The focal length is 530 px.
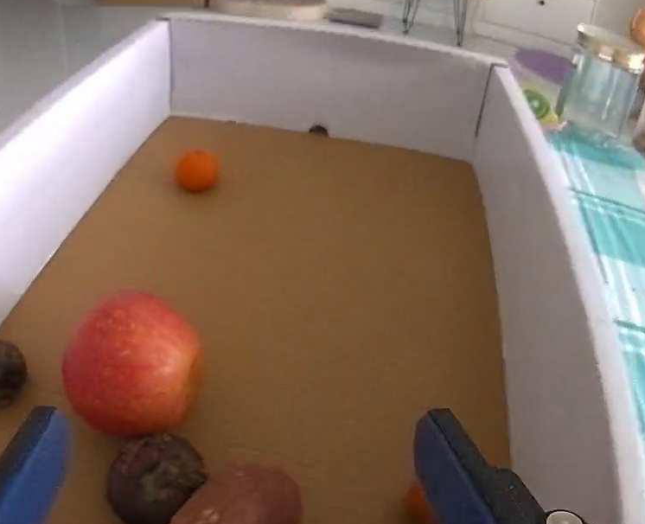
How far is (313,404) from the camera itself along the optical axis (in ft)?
0.876

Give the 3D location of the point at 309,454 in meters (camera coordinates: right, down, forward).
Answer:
(-0.005, 0.092, 0.244)

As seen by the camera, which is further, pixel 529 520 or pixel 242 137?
pixel 242 137

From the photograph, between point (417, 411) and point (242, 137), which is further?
point (242, 137)

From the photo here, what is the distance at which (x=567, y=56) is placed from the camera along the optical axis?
2552 mm

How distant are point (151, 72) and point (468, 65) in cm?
27.0

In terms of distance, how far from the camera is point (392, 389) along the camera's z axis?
0.280m

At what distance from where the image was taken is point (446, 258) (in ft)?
1.207

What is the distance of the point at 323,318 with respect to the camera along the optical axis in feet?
1.026

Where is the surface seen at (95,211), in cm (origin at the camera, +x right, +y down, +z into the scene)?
(-16.3, -3.7, 36.0)

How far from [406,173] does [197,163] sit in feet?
0.577

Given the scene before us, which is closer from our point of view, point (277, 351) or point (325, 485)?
point (325, 485)

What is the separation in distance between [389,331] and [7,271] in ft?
0.746

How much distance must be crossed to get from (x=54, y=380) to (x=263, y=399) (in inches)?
4.38

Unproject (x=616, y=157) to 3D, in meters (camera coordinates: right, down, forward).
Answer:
(0.348, -0.120, 0.549)

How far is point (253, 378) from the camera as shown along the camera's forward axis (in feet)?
0.897

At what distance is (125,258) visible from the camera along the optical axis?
327 millimetres

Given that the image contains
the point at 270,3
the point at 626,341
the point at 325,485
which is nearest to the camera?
the point at 325,485

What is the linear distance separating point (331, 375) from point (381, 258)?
105 millimetres

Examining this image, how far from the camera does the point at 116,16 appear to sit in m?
2.443

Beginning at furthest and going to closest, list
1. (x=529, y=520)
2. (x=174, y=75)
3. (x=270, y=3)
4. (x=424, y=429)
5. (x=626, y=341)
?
(x=270, y=3)
(x=174, y=75)
(x=626, y=341)
(x=424, y=429)
(x=529, y=520)

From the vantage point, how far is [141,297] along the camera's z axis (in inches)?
8.88

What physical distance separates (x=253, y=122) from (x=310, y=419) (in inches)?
12.21
